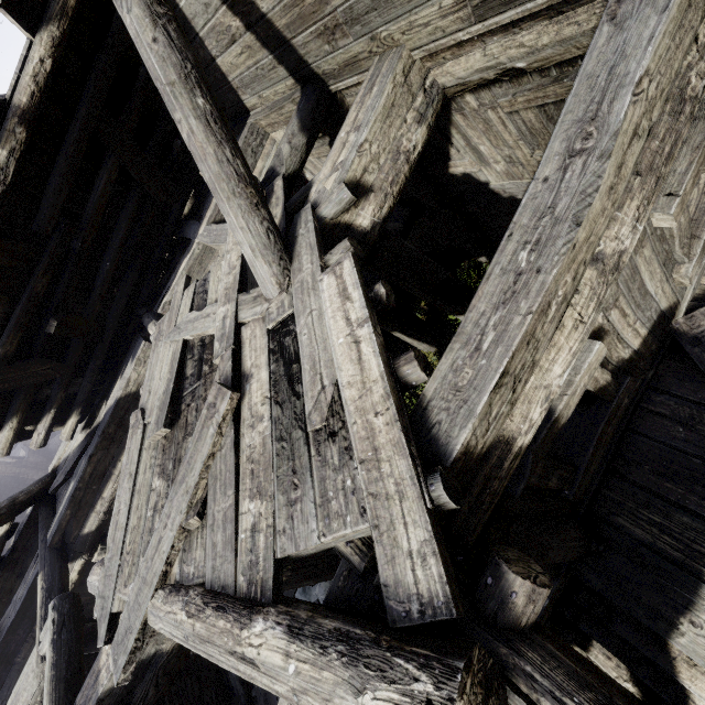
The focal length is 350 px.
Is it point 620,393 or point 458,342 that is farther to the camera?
point 620,393

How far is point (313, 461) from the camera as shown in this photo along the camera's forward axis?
245 centimetres

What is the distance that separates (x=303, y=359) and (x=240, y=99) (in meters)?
6.14

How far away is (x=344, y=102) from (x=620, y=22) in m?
3.89

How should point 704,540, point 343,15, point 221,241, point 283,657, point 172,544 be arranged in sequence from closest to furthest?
point 283,657 < point 172,544 < point 704,540 < point 343,15 < point 221,241

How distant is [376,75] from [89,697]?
7604 millimetres

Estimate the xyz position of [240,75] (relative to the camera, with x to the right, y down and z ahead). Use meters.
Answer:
(-1.83, -4.53, 5.77)

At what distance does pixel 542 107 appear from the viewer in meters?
4.04

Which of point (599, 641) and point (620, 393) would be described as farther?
point (599, 641)

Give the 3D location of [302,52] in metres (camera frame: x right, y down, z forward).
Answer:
(-0.66, -3.93, 4.61)

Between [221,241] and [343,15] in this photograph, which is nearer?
[343,15]

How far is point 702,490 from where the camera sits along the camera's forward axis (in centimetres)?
344

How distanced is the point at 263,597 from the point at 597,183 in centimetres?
325

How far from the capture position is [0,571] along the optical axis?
8.50 m

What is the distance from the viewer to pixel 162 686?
415 centimetres

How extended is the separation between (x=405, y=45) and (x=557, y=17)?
149cm

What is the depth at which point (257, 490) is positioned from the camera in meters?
2.69

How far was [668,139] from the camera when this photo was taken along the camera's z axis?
88.9 inches

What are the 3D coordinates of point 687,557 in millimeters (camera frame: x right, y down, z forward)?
(3200, 1960, 3363)

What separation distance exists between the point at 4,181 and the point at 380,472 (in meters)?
5.31

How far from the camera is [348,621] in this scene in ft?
5.97

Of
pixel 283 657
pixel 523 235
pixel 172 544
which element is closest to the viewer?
pixel 283 657

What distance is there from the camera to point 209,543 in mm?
2785
